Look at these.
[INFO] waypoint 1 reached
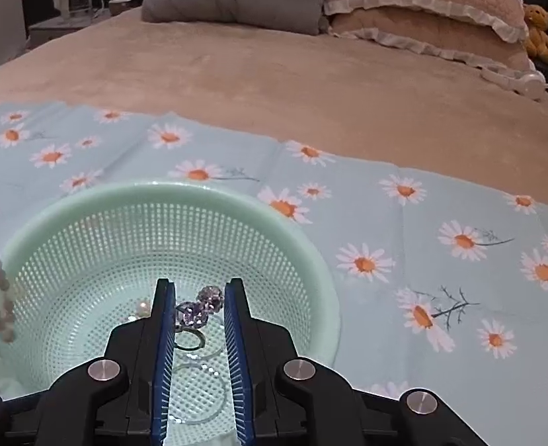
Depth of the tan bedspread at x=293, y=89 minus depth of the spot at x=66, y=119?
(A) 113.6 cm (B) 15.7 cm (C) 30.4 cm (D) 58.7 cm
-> (B)
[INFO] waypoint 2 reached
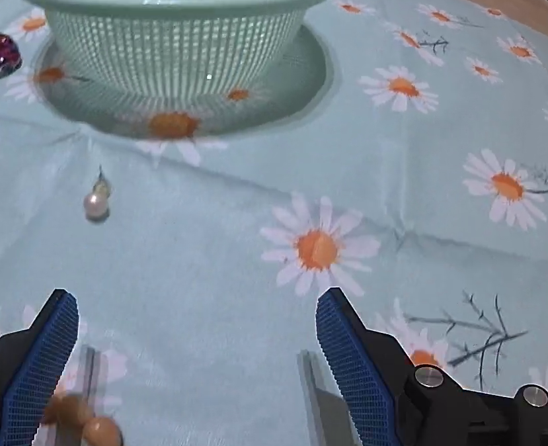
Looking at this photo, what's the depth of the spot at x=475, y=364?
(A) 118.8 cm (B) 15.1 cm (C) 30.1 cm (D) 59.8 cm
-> (B)
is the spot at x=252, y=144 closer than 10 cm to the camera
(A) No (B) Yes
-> (A)
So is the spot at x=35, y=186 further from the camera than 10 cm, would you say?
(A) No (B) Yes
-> (B)
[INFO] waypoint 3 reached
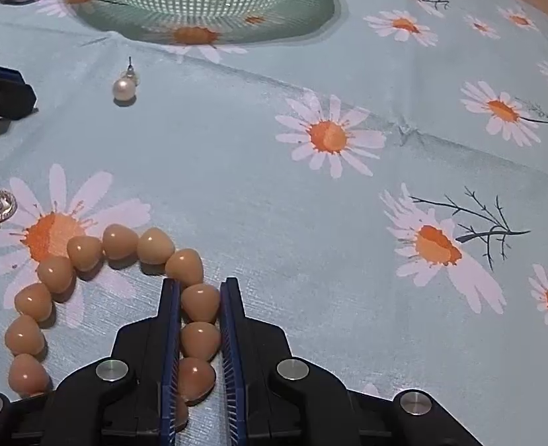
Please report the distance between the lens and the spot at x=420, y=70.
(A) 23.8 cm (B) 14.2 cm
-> (A)
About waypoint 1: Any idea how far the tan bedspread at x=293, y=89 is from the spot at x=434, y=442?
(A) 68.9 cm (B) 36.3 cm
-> (A)
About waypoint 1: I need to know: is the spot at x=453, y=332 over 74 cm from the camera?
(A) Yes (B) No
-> (B)
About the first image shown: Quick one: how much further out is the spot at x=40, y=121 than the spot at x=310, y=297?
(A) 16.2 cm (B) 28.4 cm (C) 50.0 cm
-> (B)
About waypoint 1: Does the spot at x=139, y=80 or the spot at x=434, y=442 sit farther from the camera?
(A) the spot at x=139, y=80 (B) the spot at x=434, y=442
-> (A)
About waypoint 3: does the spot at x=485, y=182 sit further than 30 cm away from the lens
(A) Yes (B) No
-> (B)
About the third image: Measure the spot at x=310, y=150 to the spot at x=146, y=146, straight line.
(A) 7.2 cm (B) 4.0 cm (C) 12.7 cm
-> (A)
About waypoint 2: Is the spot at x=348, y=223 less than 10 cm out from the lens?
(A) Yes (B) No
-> (B)
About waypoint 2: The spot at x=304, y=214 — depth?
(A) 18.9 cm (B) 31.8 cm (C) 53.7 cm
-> (A)
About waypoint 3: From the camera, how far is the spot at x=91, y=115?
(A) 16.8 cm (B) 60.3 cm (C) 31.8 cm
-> (A)
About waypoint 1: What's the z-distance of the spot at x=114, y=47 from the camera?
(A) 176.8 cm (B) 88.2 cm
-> (B)
